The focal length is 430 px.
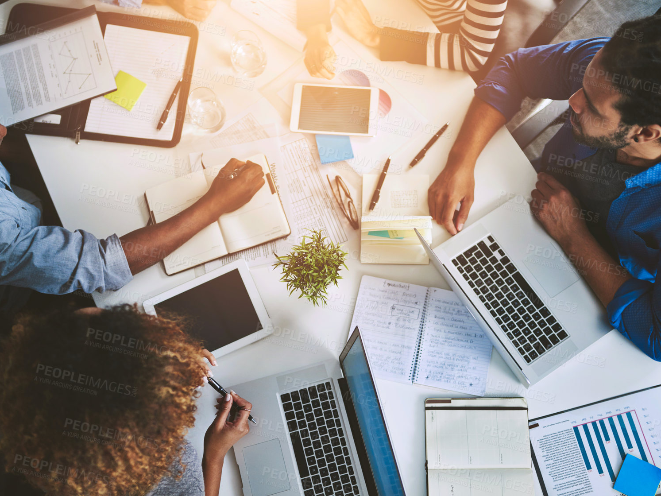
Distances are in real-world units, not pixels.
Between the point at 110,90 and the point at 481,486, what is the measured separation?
159 centimetres

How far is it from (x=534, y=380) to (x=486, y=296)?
25 cm

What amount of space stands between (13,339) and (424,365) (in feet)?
3.51

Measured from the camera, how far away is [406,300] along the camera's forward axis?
1.26 m

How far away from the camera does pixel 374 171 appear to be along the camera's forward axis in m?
1.34

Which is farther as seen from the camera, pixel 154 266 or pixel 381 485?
pixel 154 266

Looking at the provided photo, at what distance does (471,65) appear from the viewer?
1381 millimetres

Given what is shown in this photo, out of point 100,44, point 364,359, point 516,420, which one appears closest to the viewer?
point 364,359

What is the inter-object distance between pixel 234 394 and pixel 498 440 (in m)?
0.73

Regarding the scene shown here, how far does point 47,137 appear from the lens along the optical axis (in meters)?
1.36

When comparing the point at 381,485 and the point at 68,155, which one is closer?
the point at 381,485

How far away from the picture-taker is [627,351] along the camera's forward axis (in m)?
1.22

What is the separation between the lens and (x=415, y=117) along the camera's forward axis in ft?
4.51

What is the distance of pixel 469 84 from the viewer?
1404 millimetres

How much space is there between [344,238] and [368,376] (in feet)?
1.50

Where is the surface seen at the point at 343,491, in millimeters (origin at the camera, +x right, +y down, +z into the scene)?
(36, 645, 1145)

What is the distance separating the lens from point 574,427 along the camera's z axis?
1203 mm

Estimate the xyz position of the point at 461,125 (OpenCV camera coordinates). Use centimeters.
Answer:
(41, -38, 135)

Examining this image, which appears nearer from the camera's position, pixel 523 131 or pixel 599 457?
pixel 599 457

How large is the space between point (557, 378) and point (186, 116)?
4.48 feet

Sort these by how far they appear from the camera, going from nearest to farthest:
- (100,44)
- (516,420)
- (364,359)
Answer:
(364,359)
(516,420)
(100,44)

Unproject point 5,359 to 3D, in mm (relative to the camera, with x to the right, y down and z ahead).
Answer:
(-832, 287, 1129)

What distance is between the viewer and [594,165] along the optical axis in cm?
131
